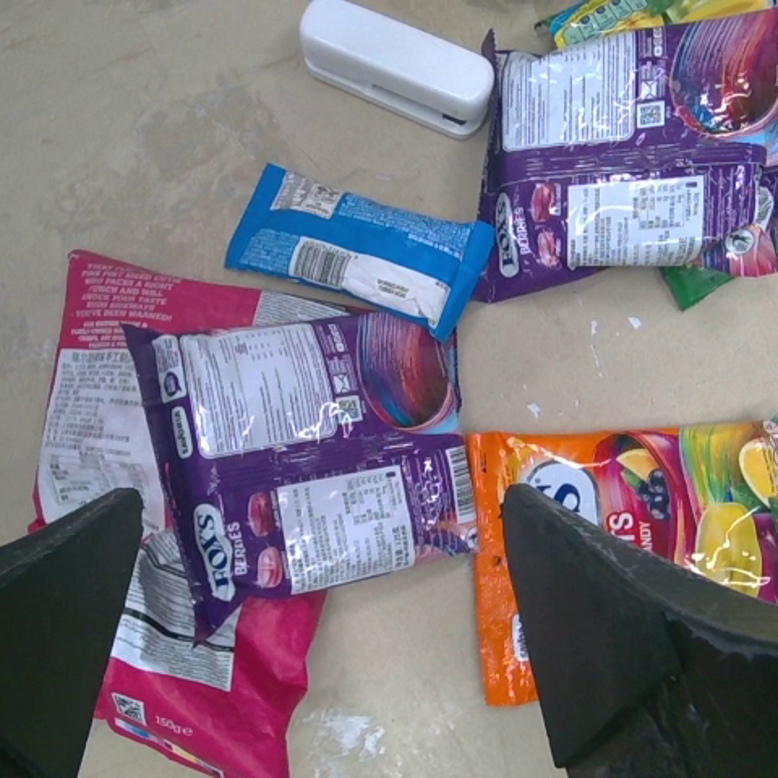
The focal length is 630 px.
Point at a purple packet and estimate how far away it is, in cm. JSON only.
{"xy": [308, 444], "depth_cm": 28.4}
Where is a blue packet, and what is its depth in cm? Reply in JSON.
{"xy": [312, 234], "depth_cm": 32.5}
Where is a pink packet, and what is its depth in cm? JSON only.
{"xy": [211, 704], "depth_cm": 25.1}
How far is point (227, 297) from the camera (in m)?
0.321
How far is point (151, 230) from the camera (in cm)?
35.6
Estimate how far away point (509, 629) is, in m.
0.319
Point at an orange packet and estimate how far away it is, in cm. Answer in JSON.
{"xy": [726, 501], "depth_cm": 29.8}
